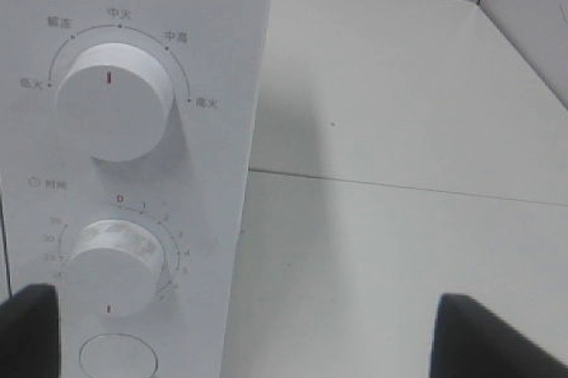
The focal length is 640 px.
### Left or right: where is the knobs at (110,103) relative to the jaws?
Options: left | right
left

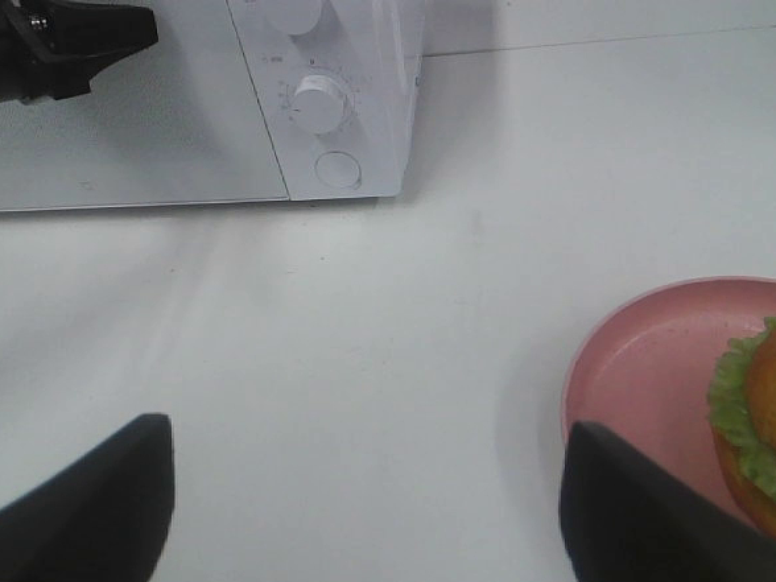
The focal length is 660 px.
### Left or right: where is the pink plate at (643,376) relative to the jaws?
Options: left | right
right

